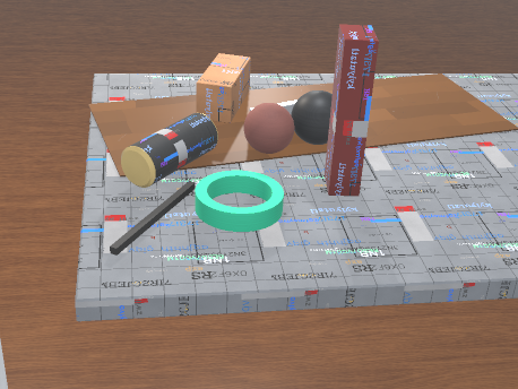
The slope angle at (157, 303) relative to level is 89°.
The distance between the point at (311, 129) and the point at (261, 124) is 7.3 cm.
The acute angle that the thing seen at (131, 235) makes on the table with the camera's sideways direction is 64°.
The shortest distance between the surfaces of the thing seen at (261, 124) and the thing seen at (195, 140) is 3.6 cm.
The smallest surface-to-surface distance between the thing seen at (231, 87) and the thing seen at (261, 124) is 6.4 cm.
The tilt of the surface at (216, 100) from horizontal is 90°.
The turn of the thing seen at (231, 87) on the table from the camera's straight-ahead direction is 10°.
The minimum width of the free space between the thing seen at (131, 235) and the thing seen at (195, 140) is 2.3 cm.
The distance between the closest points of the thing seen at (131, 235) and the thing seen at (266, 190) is 1.6 cm.
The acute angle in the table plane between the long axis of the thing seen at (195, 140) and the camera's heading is 32°.
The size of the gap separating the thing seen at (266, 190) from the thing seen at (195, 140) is 4.5 cm.
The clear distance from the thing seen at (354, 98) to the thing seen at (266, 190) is 6.5 cm.
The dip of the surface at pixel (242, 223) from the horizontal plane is 90°.
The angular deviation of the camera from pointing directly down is 61°.
